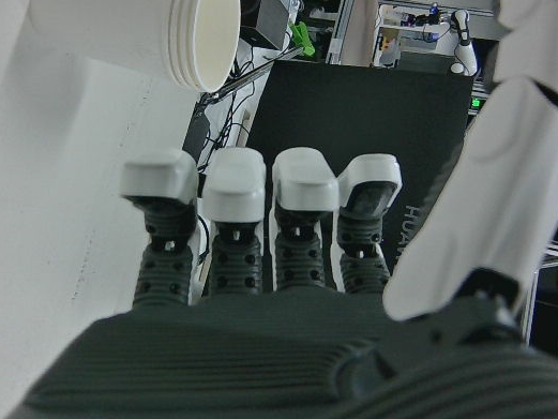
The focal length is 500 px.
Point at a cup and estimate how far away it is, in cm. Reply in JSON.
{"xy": [159, 21], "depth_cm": 28.7}
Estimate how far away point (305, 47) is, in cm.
123.2
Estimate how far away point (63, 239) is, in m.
0.413
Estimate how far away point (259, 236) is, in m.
0.175
